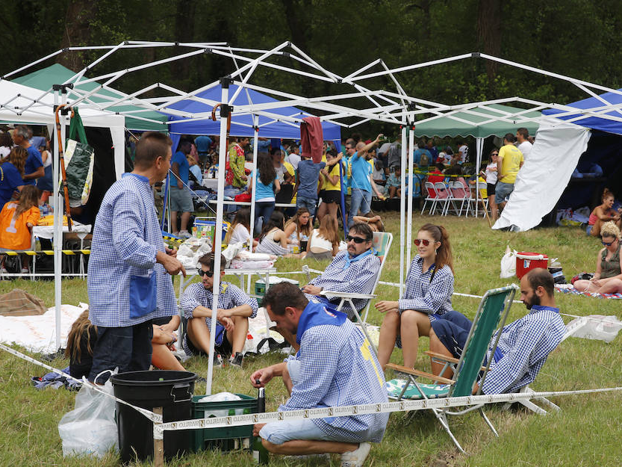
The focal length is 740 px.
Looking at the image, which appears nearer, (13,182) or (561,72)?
(13,182)

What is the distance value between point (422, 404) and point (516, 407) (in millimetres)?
1239

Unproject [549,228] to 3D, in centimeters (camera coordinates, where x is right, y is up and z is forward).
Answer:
(467, 10, 1447)

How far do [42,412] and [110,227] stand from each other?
1397mm

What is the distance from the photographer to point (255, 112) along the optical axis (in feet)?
20.0

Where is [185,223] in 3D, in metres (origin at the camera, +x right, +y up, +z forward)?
(-2.32, 0.18, 13.60)

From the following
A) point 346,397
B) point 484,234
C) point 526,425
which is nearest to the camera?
point 346,397

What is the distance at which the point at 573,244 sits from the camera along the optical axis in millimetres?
12551

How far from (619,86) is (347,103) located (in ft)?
30.4

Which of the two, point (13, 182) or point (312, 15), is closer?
point (13, 182)

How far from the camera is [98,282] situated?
422 centimetres

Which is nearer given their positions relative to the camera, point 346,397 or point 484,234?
point 346,397

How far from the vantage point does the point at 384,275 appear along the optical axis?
416 inches

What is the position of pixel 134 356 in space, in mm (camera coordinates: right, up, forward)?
(-1076, -749, 4474)

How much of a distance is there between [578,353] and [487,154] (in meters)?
15.8

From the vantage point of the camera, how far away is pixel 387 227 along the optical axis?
15149mm

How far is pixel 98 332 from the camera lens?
4.30m

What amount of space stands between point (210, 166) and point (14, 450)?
1514 cm

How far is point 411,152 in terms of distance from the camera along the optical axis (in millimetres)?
7279

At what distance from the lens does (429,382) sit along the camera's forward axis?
556 centimetres

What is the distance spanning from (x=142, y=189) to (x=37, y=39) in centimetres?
2016

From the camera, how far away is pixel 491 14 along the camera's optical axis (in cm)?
2205

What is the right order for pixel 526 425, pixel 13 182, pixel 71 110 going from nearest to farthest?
pixel 526 425 < pixel 71 110 < pixel 13 182
